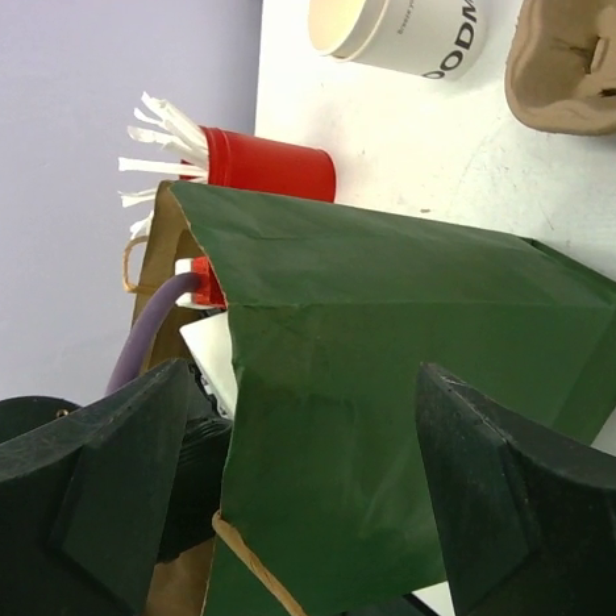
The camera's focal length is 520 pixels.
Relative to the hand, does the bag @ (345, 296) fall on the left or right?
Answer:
right
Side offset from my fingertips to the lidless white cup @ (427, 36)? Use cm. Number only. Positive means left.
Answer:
-9.1
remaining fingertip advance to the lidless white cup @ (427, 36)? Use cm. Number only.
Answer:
32.3
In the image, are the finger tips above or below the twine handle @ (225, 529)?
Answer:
above
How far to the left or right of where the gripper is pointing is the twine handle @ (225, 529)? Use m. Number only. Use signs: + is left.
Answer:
+0.028
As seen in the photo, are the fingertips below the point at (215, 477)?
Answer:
no
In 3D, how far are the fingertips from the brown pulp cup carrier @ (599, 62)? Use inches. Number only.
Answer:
11.9
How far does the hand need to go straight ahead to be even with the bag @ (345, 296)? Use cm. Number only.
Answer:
4.3
